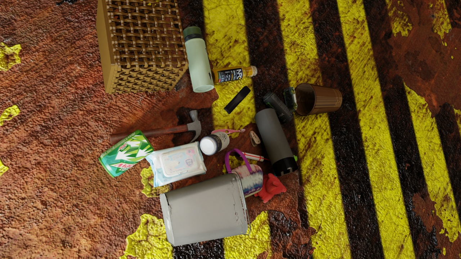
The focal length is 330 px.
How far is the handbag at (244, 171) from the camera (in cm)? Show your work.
Edges: (229, 151), (258, 192)
True size across the line of sight ≈ 17.3 cm
Size in pixels = √((258 − 229)² + (192 − 151)²) = 50 px
Depth = focal length × true size ÷ size in pixels = 330 × 17.3 ÷ 50 = 114.2 cm
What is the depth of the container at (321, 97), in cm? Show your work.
Edges: (296, 99), (342, 99)
True size across the line of sight ≈ 18.7 cm
Size in pixels = 342 − 296 = 46 px
Depth = focal length × true size ÷ size in pixels = 330 × 18.7 ÷ 46 = 134.2 cm
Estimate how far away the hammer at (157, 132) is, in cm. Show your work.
Edges: (112, 144), (198, 118)
True size across the line of sight ≈ 29.4 cm
Size in pixels = √((198 − 112)² + (144 − 118)²) = 90 px
Depth = focal length × true size ÷ size in pixels = 330 × 29.4 ÷ 90 = 107.8 cm
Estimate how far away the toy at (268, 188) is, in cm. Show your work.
Edges: (254, 196), (276, 177)
True size across the line of sight ≈ 10.1 cm
Size in pixels = √((276 − 254)² + (196 − 177)²) = 29 px
Depth = focal length × true size ÷ size in pixels = 330 × 10.1 ÷ 29 = 114.9 cm
